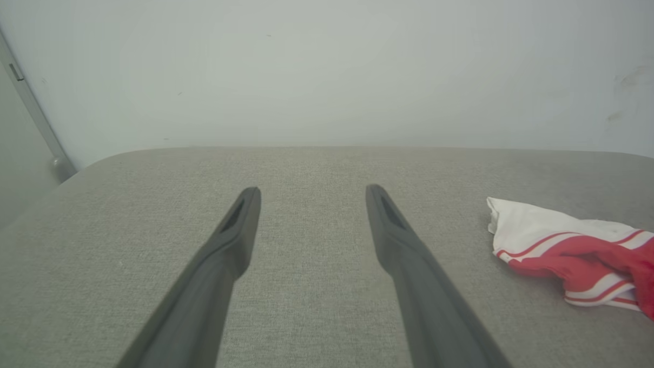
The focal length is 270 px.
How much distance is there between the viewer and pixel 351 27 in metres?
0.506

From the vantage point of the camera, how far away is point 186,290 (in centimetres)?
6.3

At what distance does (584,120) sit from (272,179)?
30.68 inches

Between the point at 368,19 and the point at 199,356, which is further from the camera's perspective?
the point at 368,19

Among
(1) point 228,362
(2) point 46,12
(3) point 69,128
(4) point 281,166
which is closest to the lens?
(1) point 228,362

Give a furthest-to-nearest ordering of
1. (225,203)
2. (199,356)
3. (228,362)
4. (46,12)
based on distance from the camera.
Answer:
(46,12)
(225,203)
(228,362)
(199,356)

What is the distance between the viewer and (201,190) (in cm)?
33.9

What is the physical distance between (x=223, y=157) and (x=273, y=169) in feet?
0.314

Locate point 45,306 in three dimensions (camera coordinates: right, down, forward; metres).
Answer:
(-0.235, 0.102, 0.209)

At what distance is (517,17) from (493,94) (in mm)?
158

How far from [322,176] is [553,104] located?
0.619 m

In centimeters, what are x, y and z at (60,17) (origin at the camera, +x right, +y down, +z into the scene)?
(-52.7, -32.9, 47.7)

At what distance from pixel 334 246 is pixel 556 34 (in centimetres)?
65.5

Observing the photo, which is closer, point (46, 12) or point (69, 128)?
point (46, 12)

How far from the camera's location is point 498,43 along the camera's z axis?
52.9 centimetres

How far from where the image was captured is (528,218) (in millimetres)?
262

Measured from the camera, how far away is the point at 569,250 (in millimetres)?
222

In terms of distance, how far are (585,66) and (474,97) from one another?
254mm

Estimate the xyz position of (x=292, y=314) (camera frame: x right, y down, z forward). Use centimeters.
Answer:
(-2.7, 10.1, 20.8)

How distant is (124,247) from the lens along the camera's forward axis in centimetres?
25.9

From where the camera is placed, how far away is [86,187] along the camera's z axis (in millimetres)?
358

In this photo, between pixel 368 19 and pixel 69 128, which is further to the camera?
pixel 69 128

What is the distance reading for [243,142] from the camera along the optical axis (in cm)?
64.4
